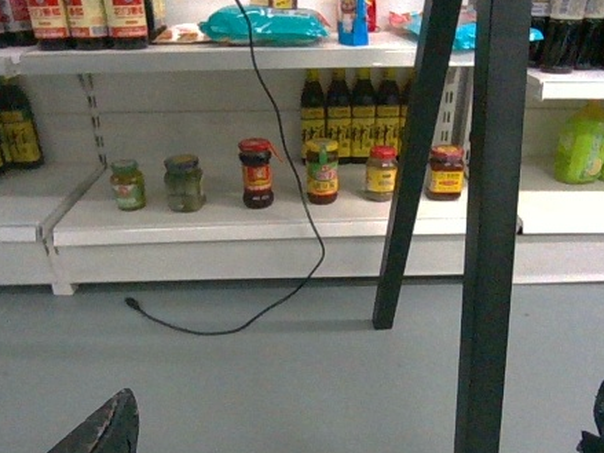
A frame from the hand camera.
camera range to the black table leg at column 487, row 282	50.4 cm
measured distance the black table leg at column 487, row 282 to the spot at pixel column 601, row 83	76.4 cm
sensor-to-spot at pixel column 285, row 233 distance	111.9 cm
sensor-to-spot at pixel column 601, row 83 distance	106.6 cm
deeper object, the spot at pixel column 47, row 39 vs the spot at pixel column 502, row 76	the spot at pixel column 47, row 39
